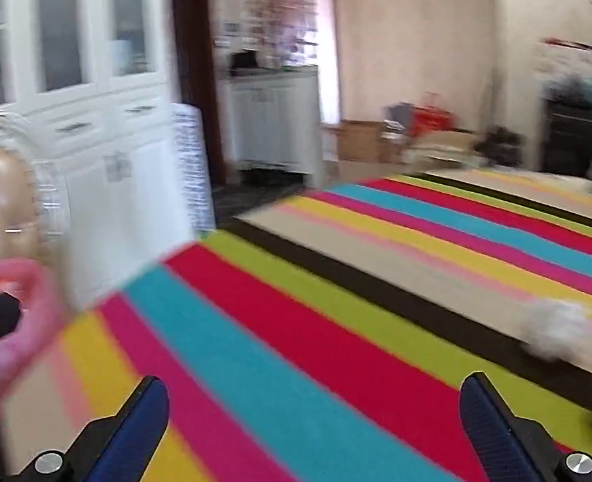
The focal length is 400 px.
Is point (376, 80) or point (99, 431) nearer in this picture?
point (99, 431)

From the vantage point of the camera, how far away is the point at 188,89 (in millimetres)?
3208

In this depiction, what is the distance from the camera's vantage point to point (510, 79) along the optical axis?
2228 mm

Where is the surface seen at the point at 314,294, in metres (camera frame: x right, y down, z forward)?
(0.018, 0.053, 0.407)

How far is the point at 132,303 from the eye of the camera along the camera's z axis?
0.42m

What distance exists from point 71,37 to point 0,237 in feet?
3.84

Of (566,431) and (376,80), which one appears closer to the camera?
(566,431)

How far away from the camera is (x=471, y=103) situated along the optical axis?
355.7 centimetres

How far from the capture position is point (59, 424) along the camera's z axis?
0.25 meters

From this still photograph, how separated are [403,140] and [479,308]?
3.77 metres

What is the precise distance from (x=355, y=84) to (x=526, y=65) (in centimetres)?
228.8

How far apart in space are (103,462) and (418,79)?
428.3 centimetres

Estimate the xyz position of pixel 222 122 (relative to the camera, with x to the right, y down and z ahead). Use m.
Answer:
(-0.663, -1.063, 3.494)

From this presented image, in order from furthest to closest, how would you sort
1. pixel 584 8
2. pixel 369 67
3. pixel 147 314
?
pixel 369 67 > pixel 584 8 > pixel 147 314

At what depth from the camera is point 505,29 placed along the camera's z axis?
6.978 feet

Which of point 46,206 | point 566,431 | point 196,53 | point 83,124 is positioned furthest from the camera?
point 196,53

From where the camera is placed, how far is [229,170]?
3.66m

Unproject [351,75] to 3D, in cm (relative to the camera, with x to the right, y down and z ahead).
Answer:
(58.7, -182.9, 415.8)

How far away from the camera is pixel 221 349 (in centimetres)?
33.5

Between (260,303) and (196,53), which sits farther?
(196,53)

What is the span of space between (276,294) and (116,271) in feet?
5.37

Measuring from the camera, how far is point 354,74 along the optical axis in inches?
162.99

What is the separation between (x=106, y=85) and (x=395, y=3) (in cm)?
320.8
